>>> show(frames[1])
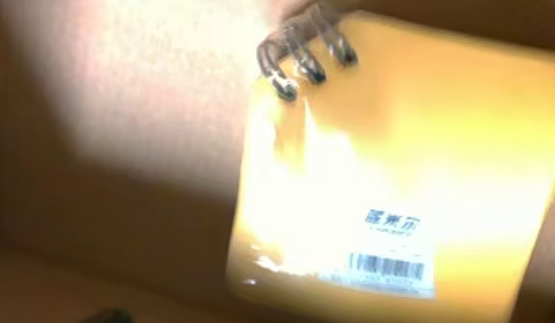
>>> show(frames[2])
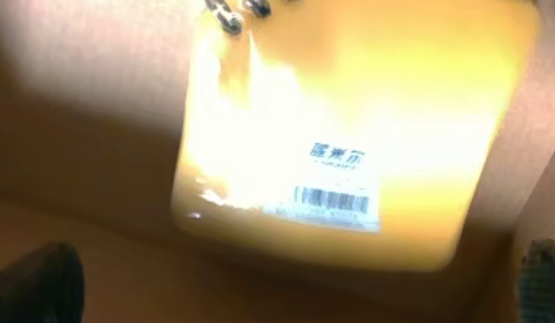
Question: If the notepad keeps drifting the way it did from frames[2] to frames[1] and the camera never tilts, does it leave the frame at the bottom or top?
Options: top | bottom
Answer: bottom

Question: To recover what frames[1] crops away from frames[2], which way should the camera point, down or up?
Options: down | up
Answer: down

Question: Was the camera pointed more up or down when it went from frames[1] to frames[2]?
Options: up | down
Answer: down

